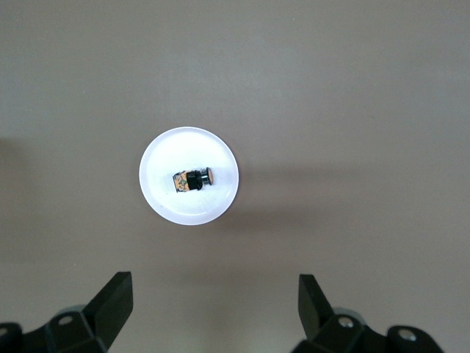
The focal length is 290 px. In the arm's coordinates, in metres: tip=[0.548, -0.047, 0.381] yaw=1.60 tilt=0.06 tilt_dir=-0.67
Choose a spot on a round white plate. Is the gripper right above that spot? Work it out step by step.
Round white plate: pixel (181, 148)
Where the gripper would land: (236, 178)
Error right in the image: about -0.100 m
Error up in the image: about 0.054 m
Image right, in the arm's axes = (cos(yaw), sin(yaw)) = (cos(1.60), sin(1.60)) = (-0.029, 1.000)
Image up, in the arm's axes = (-sin(yaw), cos(yaw)) = (-1.000, -0.029)
Move = error right * image right + error up * image up = -0.100 * (-0.029, 1.000) + 0.054 * (-1.000, -0.029) = (-0.051, -0.102) m
Goal = tip + move = (0.548, -0.047) + (-0.051, -0.102) = (0.497, -0.149) m
Distance to move = sqrt((-0.051)^2 + (-0.102)^2) = 0.114 m
Lined up (within 0.02 m)? 0.114 >= 0.02, so no
